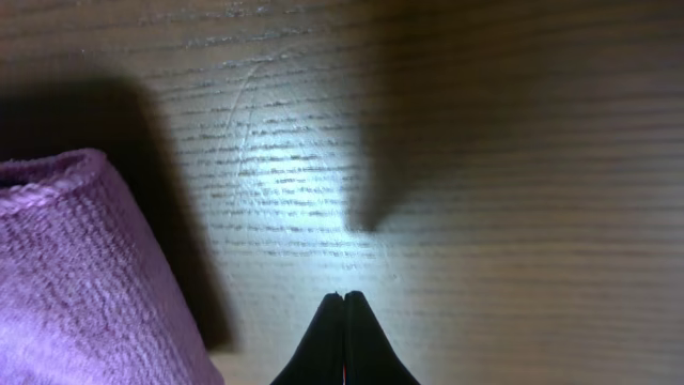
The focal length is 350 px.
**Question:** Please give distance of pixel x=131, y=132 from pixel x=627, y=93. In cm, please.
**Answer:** Roughly 12.6 cm.

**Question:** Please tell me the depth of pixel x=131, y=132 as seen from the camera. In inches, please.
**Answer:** I'd say 3.9 in.

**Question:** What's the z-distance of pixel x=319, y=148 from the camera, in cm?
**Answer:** Roughly 9.4 cm from the viewpoint.

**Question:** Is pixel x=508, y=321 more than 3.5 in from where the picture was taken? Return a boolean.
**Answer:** True

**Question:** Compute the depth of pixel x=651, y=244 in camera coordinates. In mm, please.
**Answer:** Somewhere near 94 mm.

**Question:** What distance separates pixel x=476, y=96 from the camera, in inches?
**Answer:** Somewhere near 3.2 in.

